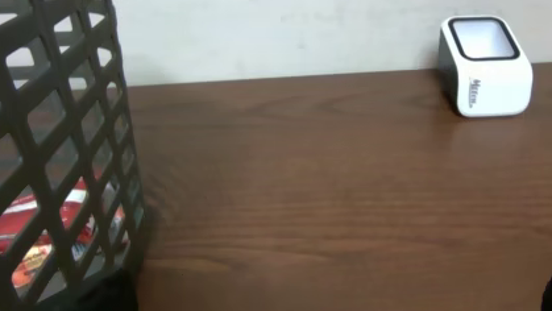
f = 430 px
Which sits further from the lens, pixel [293, 219] or pixel [249, 153]? Tell me briefly.

Pixel [249, 153], it's more distant.

How far apart are pixel [225, 59] and pixel [438, 287] in real space, point to point? Roughly is fine. Tell me briefly.

Close to 17 inches.

Between pixel [456, 310] and pixel [496, 112], what's closest to the camera? Tell me briefly.

Pretty sure it's pixel [456, 310].

So which is further, pixel [439, 223] or pixel [225, 59]? Tell me briefly.

Farther: pixel [225, 59]

